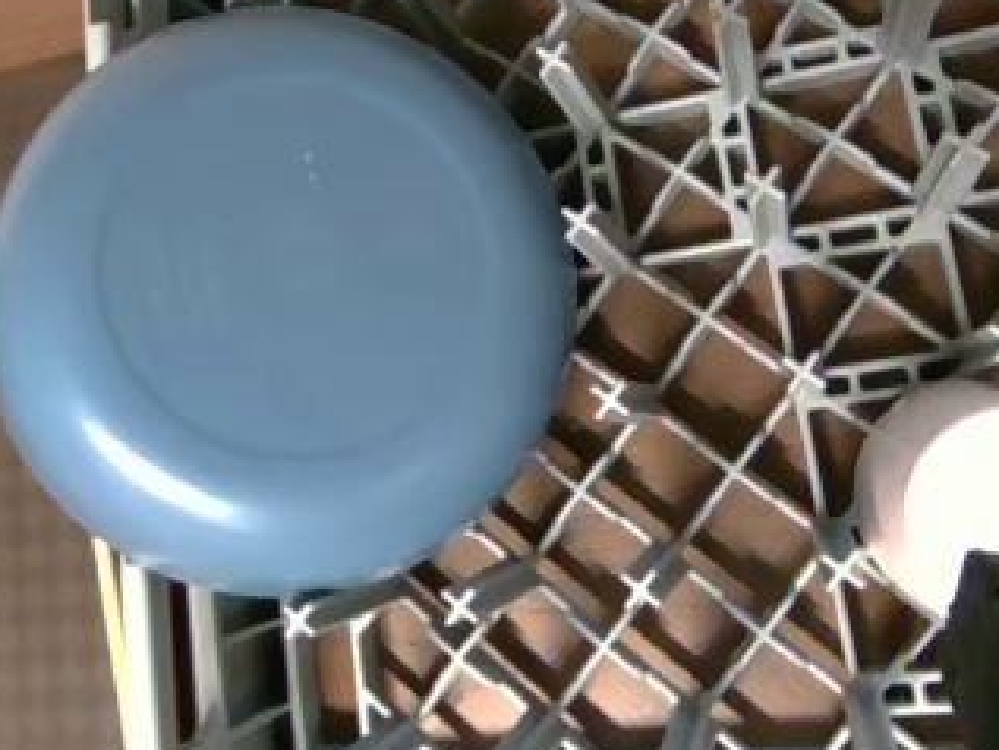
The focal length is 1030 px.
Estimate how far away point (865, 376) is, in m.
0.348
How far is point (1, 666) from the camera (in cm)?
45.3
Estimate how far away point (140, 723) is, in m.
0.323
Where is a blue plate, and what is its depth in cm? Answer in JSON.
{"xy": [285, 275], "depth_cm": 30.4}
